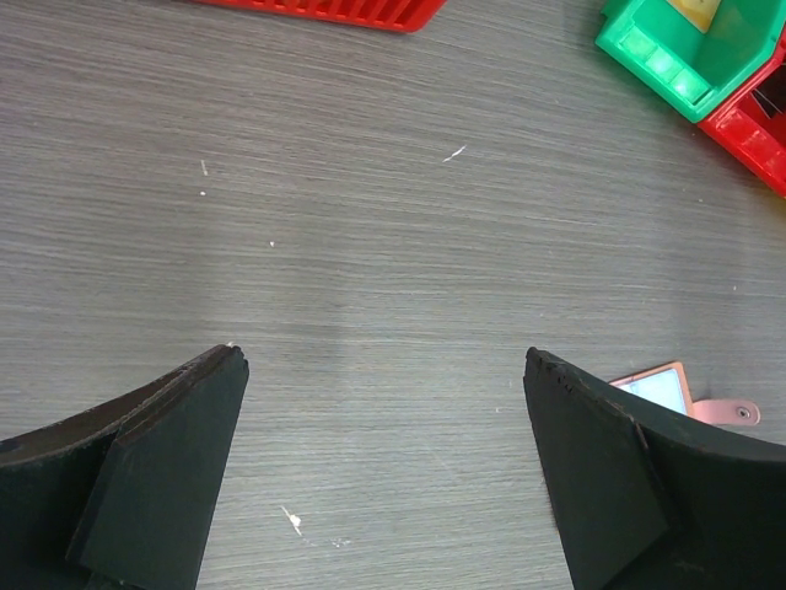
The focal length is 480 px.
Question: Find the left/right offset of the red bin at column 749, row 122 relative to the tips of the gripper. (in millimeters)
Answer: right by 317

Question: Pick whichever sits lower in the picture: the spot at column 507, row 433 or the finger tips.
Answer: the spot at column 507, row 433

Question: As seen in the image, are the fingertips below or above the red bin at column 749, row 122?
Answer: below

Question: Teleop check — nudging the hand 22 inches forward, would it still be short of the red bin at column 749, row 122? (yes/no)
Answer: no

